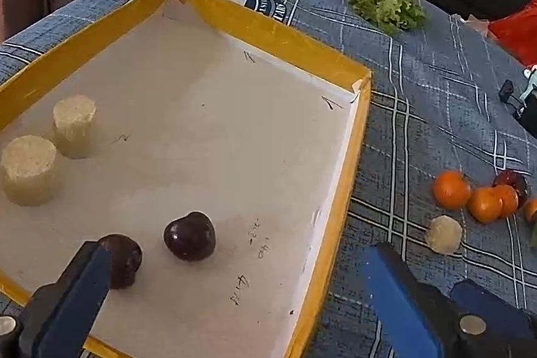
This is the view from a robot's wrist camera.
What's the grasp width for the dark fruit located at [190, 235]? 28 millimetres
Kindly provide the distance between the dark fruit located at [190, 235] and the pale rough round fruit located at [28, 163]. 102 millimetres
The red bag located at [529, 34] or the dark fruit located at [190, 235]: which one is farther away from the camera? The red bag
